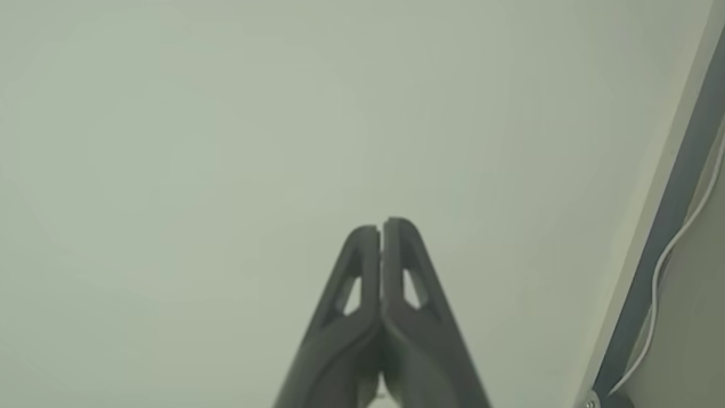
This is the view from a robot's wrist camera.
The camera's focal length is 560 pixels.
Query: Which is closest to the camera between point (x=491, y=280) and point (x=345, y=37)?
Result: point (x=345, y=37)
Query: What distance is point (x=478, y=164) from the camera at (millimeters)?
Result: 737
Query: Point (x=260, y=72) or point (x=542, y=172): which one is farther away from the camera?
Result: point (x=542, y=172)
Query: Is point (x=545, y=78) nearer the camera than point (x=103, y=293), or is it the reverse?
Result: point (x=545, y=78)
